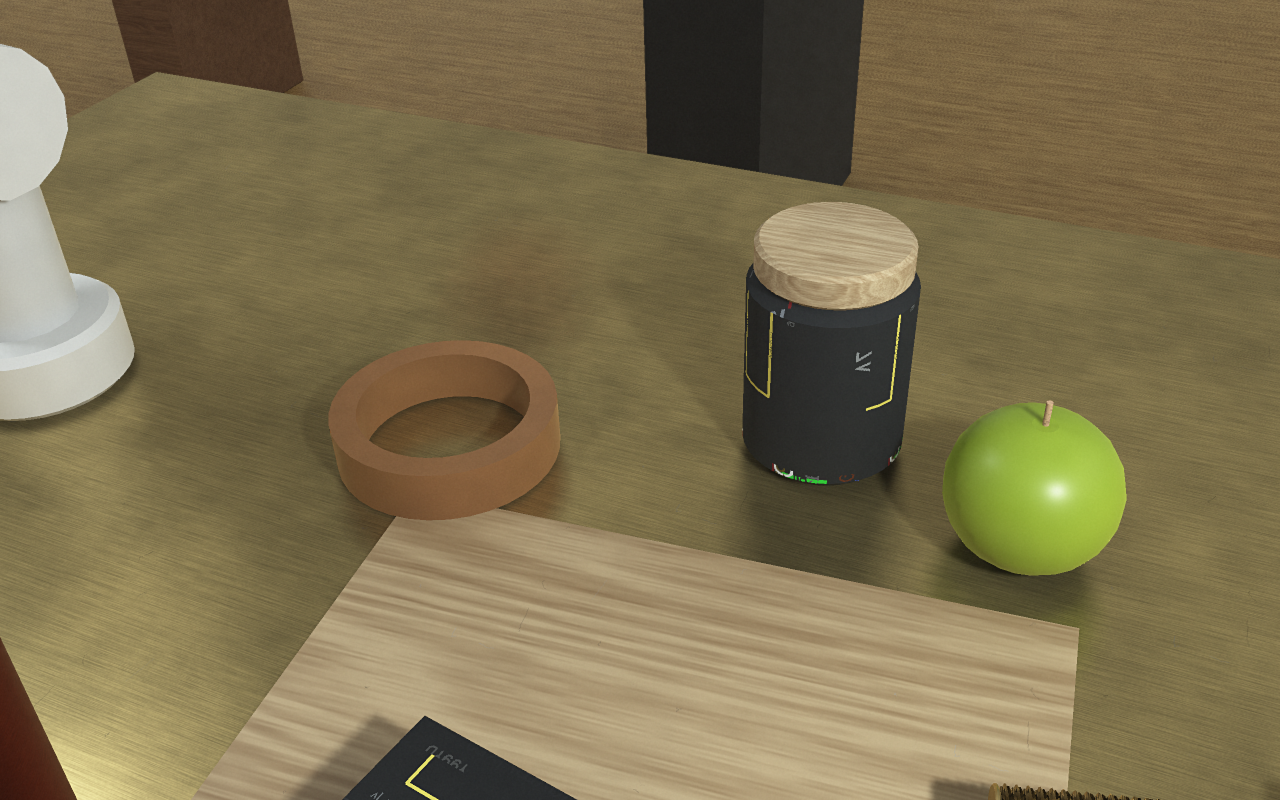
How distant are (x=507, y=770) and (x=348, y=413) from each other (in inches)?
8.43

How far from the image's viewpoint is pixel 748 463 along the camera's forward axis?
0.55 meters

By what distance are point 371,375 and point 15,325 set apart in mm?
167

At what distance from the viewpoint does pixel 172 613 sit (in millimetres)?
488

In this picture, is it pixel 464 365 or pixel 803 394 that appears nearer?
pixel 803 394

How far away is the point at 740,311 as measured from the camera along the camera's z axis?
65.1cm

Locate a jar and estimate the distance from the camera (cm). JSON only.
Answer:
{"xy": [829, 341], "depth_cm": 48.7}

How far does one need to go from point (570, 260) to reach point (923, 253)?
0.639 ft

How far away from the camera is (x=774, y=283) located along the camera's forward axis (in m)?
0.49

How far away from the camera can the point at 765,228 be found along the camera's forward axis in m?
0.51

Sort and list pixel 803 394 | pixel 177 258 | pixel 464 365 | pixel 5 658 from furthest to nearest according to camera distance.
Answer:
pixel 177 258 → pixel 464 365 → pixel 803 394 → pixel 5 658

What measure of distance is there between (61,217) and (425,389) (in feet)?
1.04

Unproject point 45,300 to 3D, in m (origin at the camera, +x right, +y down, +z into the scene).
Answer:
(-0.275, -0.046, 0.582)

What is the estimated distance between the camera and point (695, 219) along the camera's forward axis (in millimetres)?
733

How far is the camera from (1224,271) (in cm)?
66.9

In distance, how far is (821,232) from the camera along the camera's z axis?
503 mm

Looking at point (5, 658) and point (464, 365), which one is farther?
point (464, 365)

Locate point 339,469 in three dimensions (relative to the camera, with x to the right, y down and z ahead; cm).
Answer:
(-13.0, 3.0, 54.5)
